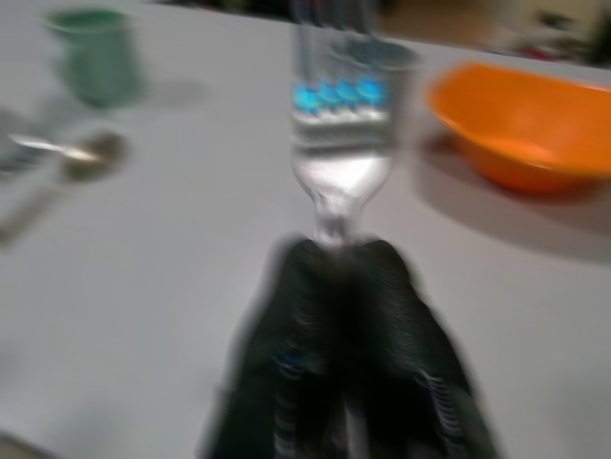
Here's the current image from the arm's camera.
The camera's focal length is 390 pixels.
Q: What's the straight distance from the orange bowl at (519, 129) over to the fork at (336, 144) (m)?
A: 0.337 m.
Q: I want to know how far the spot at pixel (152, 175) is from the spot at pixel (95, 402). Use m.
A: 0.189 m.
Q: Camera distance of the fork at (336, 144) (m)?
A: 0.114 m.
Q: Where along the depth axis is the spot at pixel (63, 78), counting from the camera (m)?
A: 0.400 m.
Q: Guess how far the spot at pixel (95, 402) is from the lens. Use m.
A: 0.188 m.
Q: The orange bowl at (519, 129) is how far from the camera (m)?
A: 0.375 m.
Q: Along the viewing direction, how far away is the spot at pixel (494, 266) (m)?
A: 0.260 m.
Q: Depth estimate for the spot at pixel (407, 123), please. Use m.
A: 0.400 m.
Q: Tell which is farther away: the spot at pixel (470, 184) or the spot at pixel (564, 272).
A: The spot at pixel (470, 184).
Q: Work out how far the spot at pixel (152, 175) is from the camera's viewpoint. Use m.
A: 0.324 m.
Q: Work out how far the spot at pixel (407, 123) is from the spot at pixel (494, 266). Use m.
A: 0.194 m.
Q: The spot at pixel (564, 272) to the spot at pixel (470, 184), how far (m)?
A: 0.103 m.
